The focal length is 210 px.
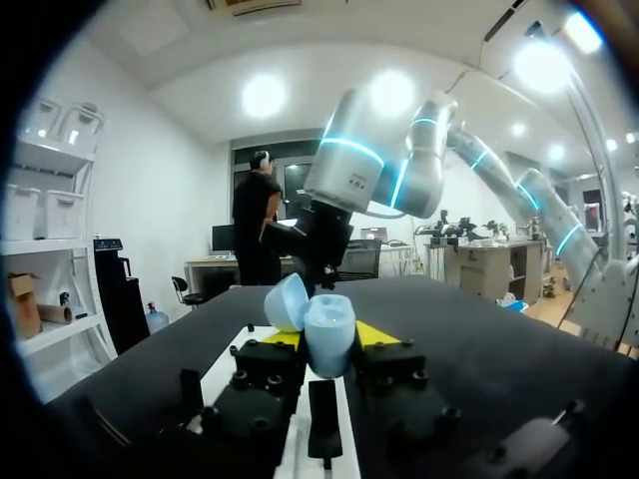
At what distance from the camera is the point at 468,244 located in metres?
1.583

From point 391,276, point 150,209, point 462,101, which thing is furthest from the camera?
point 462,101

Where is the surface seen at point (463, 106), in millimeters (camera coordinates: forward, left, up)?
(1861, -1751, 1790)

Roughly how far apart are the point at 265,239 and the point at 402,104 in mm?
2759

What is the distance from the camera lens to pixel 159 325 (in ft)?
3.733

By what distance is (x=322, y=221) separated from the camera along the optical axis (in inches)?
10.60

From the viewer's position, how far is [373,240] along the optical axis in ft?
5.677

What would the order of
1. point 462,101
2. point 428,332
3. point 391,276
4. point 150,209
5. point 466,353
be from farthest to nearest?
point 462,101 → point 150,209 → point 391,276 → point 428,332 → point 466,353

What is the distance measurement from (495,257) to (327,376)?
180.6 cm

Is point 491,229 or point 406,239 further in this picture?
point 406,239

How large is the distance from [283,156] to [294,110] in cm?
84.8

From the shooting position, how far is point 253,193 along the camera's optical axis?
1289 millimetres

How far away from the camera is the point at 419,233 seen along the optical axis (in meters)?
2.240

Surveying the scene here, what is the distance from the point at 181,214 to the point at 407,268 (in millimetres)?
2905

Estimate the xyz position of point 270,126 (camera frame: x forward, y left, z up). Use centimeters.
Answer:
(252.2, 81.8, 164.5)

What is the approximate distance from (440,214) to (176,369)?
92.48 inches

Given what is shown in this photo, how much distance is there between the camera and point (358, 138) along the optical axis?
24.3 cm

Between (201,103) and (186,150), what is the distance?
0.640 meters

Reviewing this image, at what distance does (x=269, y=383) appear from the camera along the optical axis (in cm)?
6.3

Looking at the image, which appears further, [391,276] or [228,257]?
[228,257]

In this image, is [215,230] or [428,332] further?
[215,230]

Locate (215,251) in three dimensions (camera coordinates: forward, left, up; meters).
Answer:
(2.472, 1.488, -0.103)

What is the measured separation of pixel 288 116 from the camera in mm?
2352
